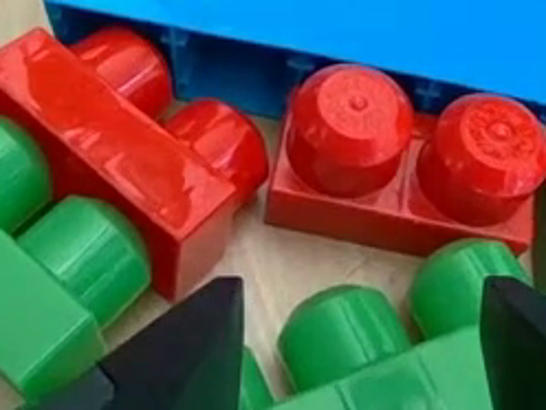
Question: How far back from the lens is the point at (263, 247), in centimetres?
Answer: 17.9 cm

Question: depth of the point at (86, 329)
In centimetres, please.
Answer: 14.0 cm

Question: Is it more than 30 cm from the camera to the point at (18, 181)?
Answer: No

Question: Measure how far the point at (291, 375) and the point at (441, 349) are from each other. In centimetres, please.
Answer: 3.4 cm

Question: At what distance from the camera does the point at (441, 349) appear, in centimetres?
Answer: 14.1 cm

